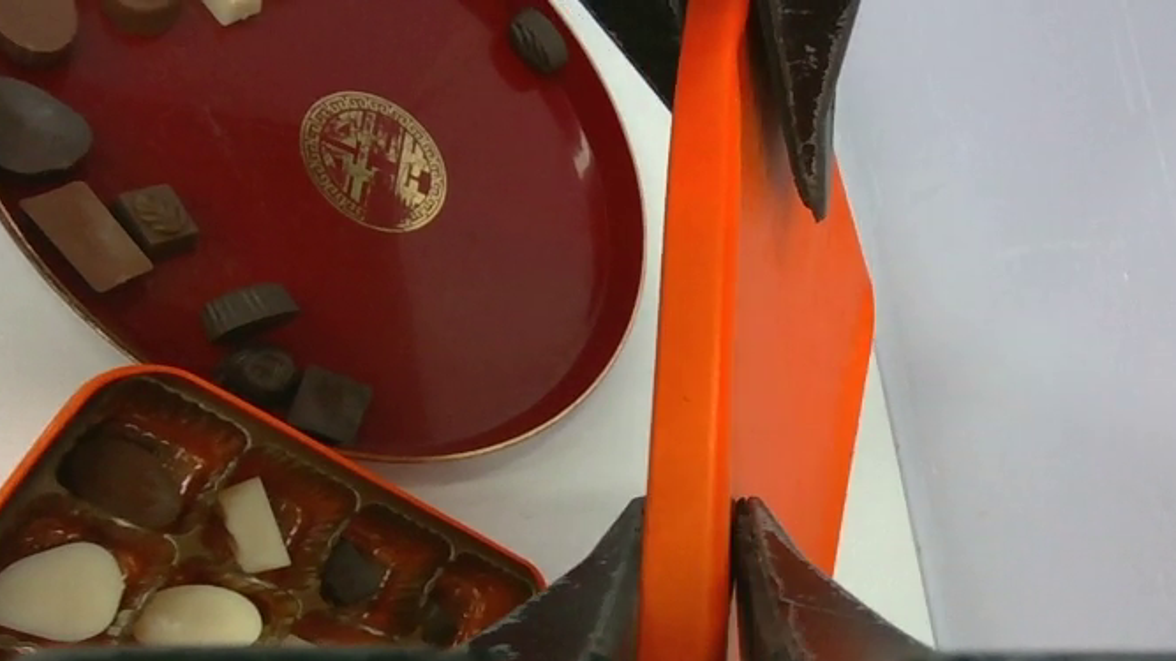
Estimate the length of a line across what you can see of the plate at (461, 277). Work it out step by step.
Physical span ~ 28.6 cm
Edge pixels: (13, 230), (642, 230)
Span in pixels = 642 - 13 = 629 px
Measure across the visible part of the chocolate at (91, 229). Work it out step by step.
Physical span ~ 2.1 cm
Edge pixels: (64, 254), (110, 213)
Span in pixels = sqrt((110 - 64)**2 + (254 - 213)**2) = 62 px
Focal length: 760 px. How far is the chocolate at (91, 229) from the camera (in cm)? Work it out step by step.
Distance from the camera = focal length * physical span / span in pixels = 760 * 2.1 / 62 = 25.7 cm
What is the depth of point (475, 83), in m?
0.42
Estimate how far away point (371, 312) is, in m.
0.35
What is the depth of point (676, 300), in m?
0.12
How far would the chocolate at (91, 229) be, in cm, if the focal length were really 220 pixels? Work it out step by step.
Distance from the camera = focal length * physical span / span in pixels = 220 * 2.1 / 62 = 7.5 cm
